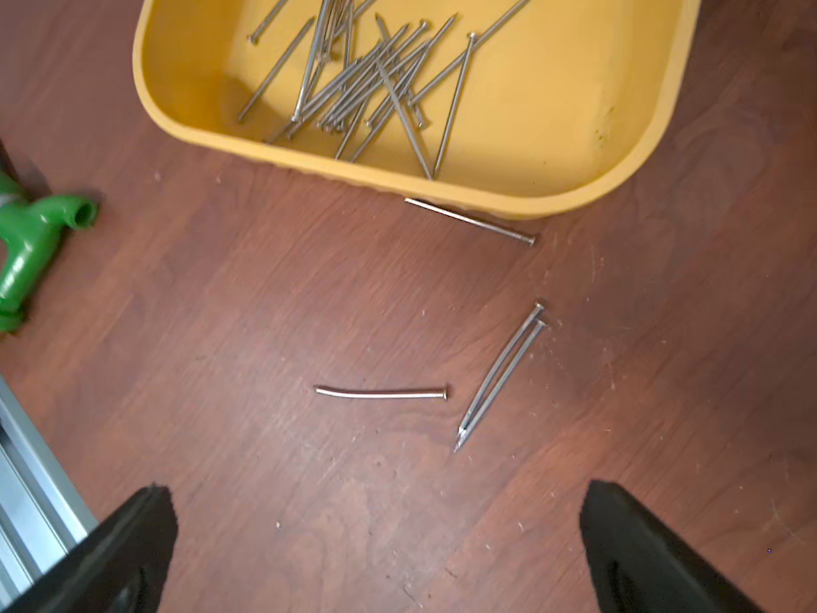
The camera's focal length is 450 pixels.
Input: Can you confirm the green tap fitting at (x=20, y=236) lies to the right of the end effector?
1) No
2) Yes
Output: 1)
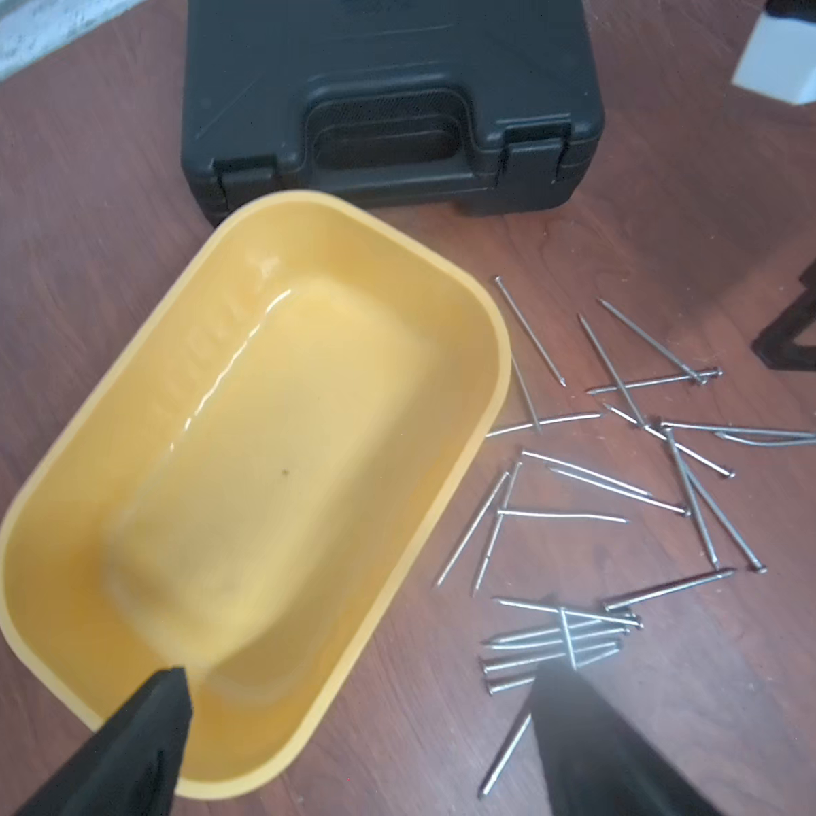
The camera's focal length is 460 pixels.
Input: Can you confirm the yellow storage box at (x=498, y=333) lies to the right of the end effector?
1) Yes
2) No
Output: 1)
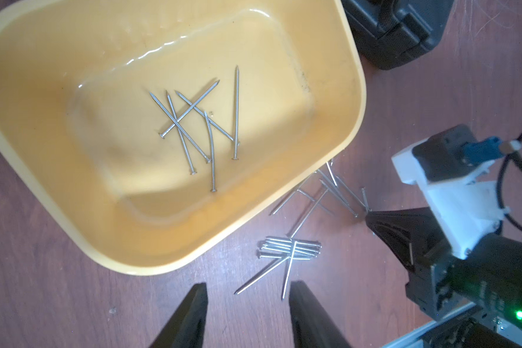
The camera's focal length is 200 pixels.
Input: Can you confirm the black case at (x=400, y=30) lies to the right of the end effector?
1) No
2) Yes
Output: 2)
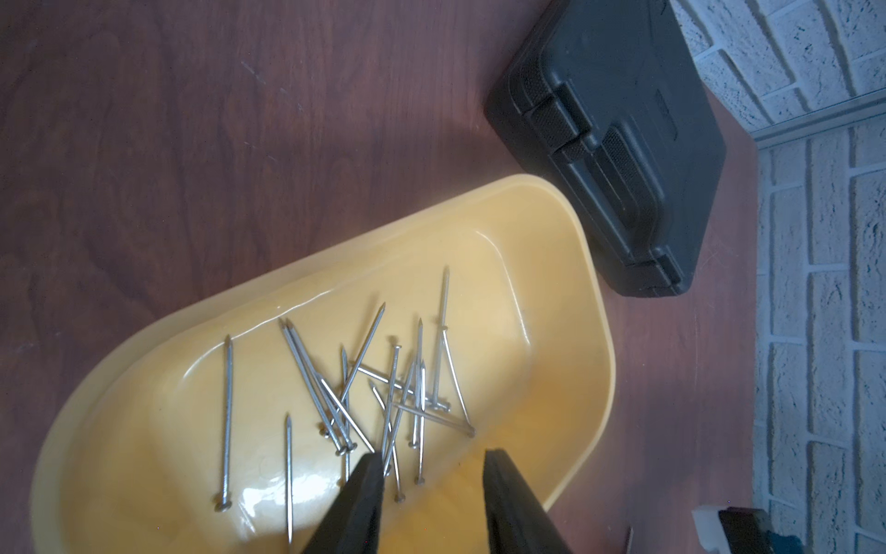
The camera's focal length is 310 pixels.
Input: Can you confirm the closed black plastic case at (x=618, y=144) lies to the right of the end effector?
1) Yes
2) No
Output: 1)
